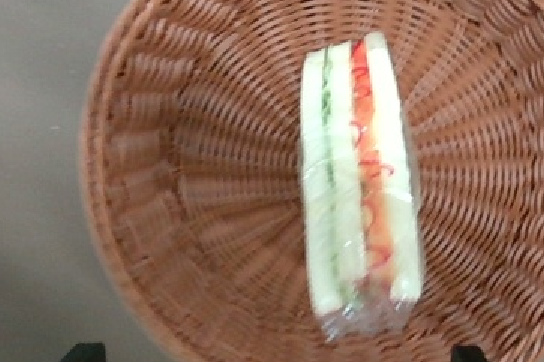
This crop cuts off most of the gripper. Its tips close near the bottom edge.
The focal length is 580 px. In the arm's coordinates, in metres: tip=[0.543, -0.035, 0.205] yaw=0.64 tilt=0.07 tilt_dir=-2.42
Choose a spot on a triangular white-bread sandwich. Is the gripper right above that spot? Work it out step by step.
Triangular white-bread sandwich: at (363, 249)
Where the gripper would land: (313, 250)
Gap right in the image: about 0.022 m
Gap up in the image: about 0.002 m
Image right, in the arm's axes = (cos(yaw), sin(yaw)) = (cos(0.64), sin(0.64)) = (0.802, 0.597)
Image up, in the arm's axes = (-sin(yaw), cos(yaw)) = (-0.597, 0.802)
Move = gap right * image right + gap up * image up = 0.022 * (0.802, 0.597) + 0.002 * (-0.597, 0.802) = (0.016, 0.015) m
New position = tip + move = (0.543, -0.035) + (0.016, 0.015) = (0.559, -0.020) m
Distance to move = sqrt(0.016^2 + 0.015^2) = 0.022 m
Lined up (within 0.02 m)? 0.022 >= 0.02, so no
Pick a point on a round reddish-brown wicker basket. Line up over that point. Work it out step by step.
Round reddish-brown wicker basket: at (510, 91)
Where the gripper would land: (313, 250)
Gap right in the image: about 0.106 m
Gap up in the image: about 0.063 m
Image right, in the arm's axes = (cos(yaw), sin(yaw)) = (cos(0.64), sin(0.64)) = (0.802, 0.597)
Image up, in the arm's axes = (-sin(yaw), cos(yaw)) = (-0.597, 0.802)
Move = gap right * image right + gap up * image up = 0.106 * (0.802, 0.597) + 0.063 * (-0.597, 0.802) = (0.047, 0.114) m
New position = tip + move = (0.543, -0.035) + (0.047, 0.114) = (0.590, 0.079) m
Distance to move = sqrt(0.047^2 + 0.114^2) = 0.123 m
Already lined up (within 0.02 m)? 0.123 >= 0.02, so no
